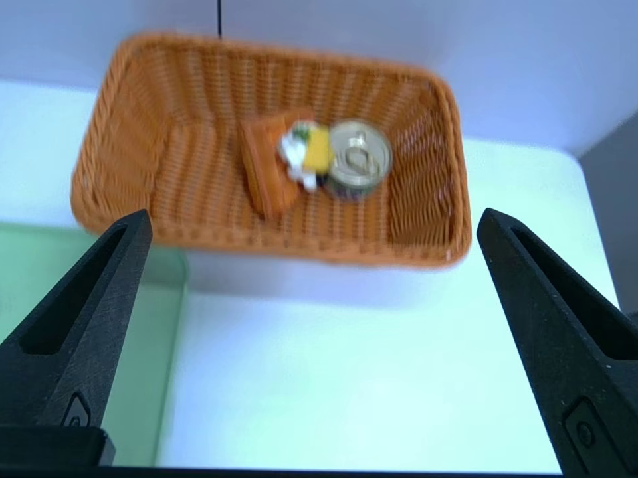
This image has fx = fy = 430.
The physical length of the orange basket comes to roughly 299 millimeters.
